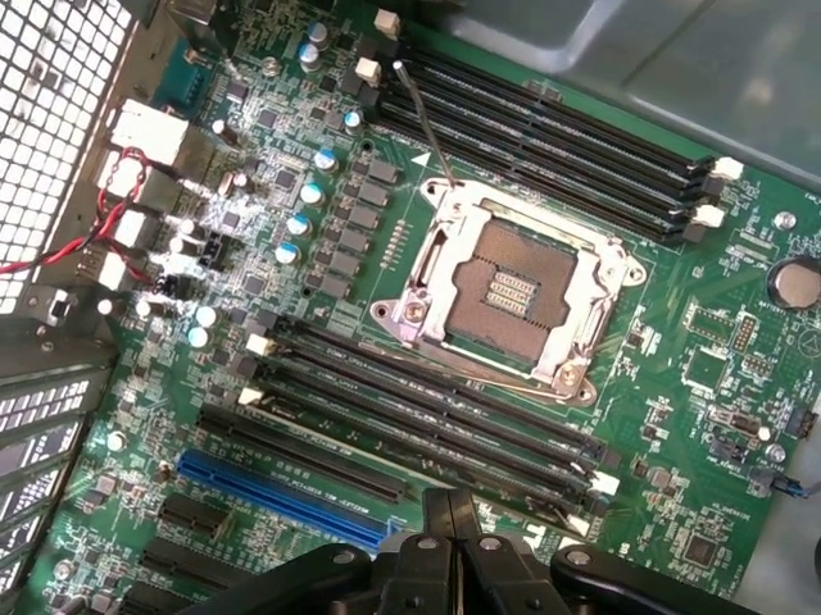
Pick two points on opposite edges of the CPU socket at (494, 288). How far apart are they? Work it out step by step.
Actual size ≈ 8.4 cm
Edges: (417, 257), (602, 333)
Size in the image = sqrt((602 - 417)^2 + (333 - 257)^2) = 200 px
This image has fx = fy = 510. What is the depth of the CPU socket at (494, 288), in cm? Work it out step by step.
Depth = focal length * actual size / size in the image = 510 * 8.4 / 200 = 21.4 cm
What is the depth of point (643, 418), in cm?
21.8
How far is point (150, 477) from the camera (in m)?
0.214
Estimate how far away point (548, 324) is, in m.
0.215
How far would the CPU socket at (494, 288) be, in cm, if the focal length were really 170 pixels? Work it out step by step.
Depth = focal length * actual size / size in the image = 170 * 8.4 / 200 = 7.1 cm
